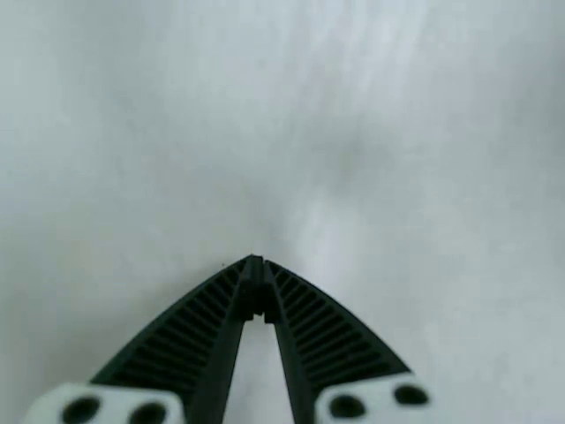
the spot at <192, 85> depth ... 141 mm
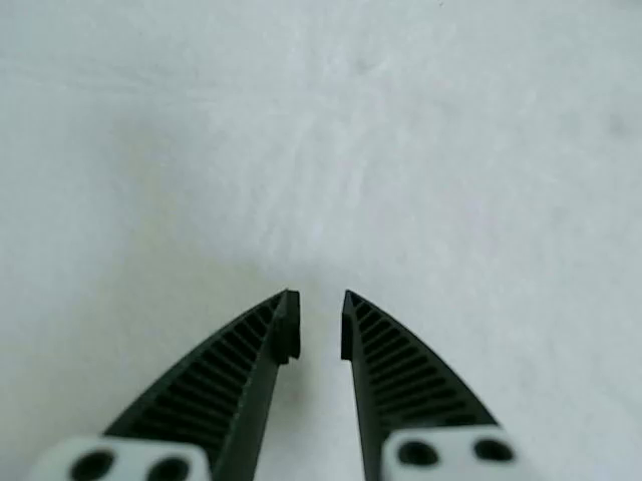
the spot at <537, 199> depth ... 149 mm
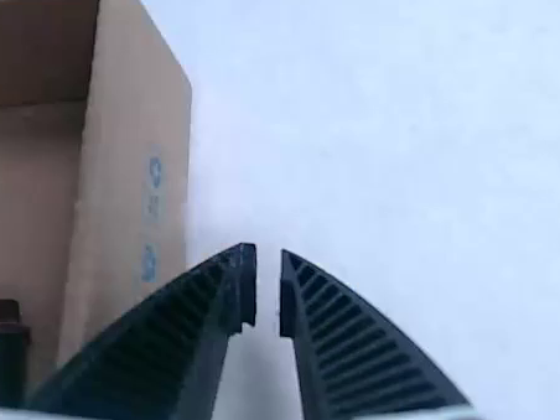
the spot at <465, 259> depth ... 146 mm
